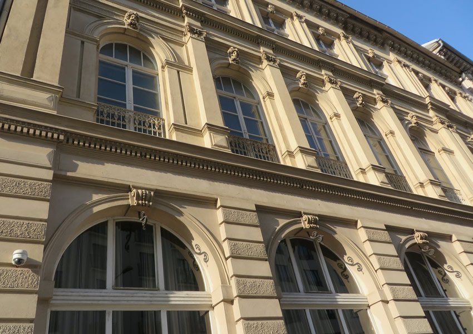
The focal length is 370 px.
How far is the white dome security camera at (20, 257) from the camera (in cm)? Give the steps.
Opposite edges: (19, 249), (19, 266)
Real size ≈ 23.9 cm
Apparent size = 266 - 249 = 17 px
Depth = focal length * real size / apparent size = 370 * 23.9 / 17 = 520.2 cm
